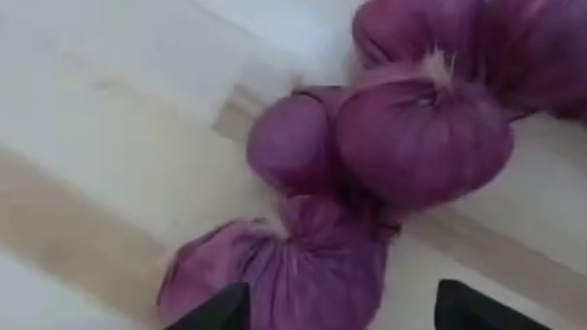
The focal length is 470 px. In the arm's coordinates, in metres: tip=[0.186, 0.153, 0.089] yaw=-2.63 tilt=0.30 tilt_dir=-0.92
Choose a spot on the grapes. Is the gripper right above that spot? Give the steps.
Grapes: pixel (410, 119)
Where the gripper would land: (335, 273)
Offset right in the image ≈ 0.020 m
Offset up in the image ≈ 0.045 m
Image right, in the arm's axes = (cos(yaw), sin(yaw)) = (cos(-2.63), sin(-2.63)) = (-0.872, -0.490)
Image up, in the arm's axes = (-sin(yaw), cos(yaw)) = (0.490, -0.872)
Move = offset right * image right + offset up * image up = 0.020 * (-0.872, -0.490) + 0.045 * (0.490, -0.872) = (0.005, -0.049) m
Goal = tip + move = (0.186, 0.153) + (0.005, -0.049) = (0.191, 0.104) m
Distance to move = sqrt(0.005^2 + (-0.049)^2) = 0.049 m
Lined up (within 0.02 m)? 0.049 >= 0.02, so no
